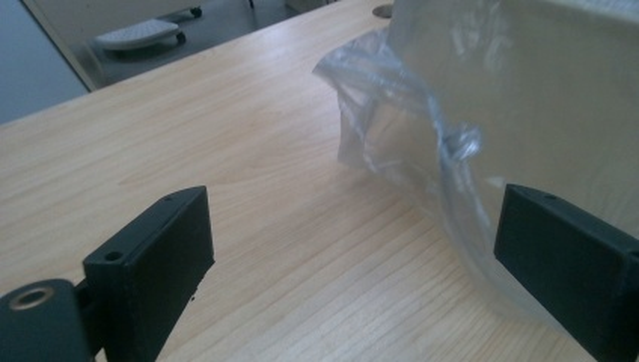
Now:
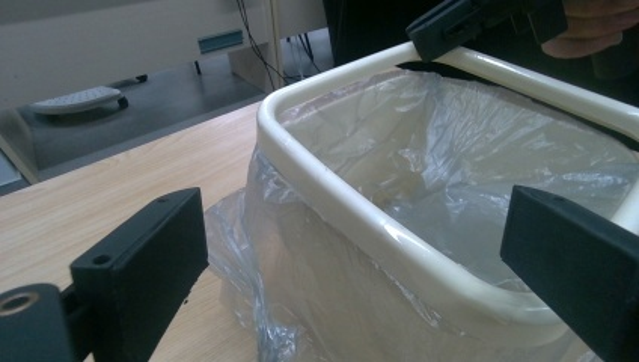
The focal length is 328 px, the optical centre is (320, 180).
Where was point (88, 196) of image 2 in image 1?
[183, 85]
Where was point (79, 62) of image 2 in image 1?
out of view
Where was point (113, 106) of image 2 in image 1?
[172, 41]
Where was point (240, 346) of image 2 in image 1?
[354, 208]
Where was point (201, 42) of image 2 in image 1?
out of view
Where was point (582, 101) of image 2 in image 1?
out of view
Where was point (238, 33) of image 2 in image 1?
out of view
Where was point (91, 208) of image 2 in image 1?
[188, 95]
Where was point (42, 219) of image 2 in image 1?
[146, 104]
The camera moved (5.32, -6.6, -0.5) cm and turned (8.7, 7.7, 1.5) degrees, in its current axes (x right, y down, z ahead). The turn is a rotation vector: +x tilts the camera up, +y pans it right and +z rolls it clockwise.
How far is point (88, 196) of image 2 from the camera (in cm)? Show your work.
Same point in image 1: (183, 85)
Lens distortion: small
Corrected for the turn = (183, 85) rotated by (-8.7, -7.7, -1.5) degrees = (131, 137)
Disparity in y = 137 − 196 = -59 px
Pixels from centre = 137 − 180 = -43 px
Depth = (focal length × move down − pixels from centre × move ahead) / disparity = (328 × (-6.6) − (-43) × (-0.5)) / (-59) = (-2164.8 − 21.5) / (-59) = -2186.3 / (-59) = 37.1 cm
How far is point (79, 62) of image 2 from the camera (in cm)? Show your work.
Same point in image 1: out of view, so can't triangulate
Depth ≈ 117.8 cm
